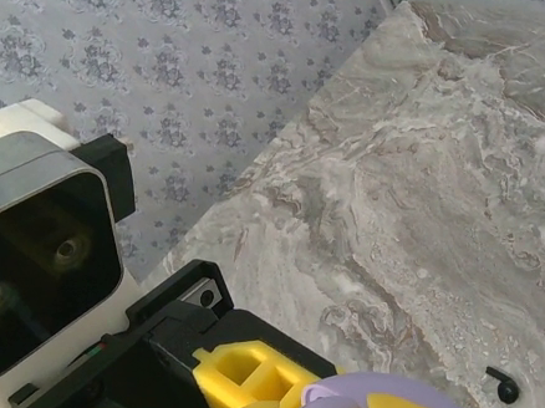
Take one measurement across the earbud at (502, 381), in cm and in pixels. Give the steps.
True size ≈ 2.7 cm
Edges: (496, 368), (513, 401)
Size in the image = √((513 − 496)² + (401 − 368)²) = 37 px
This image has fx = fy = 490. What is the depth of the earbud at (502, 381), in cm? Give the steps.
Depth = focal length × true size / size in the image = 490 × 2.7 / 37 = 35.8 cm
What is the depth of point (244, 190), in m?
0.692
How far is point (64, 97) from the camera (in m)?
0.602
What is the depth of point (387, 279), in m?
0.477
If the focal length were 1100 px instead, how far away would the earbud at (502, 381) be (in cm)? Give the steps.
Depth = focal length × true size / size in the image = 1100 × 2.7 / 37 = 80.3 cm
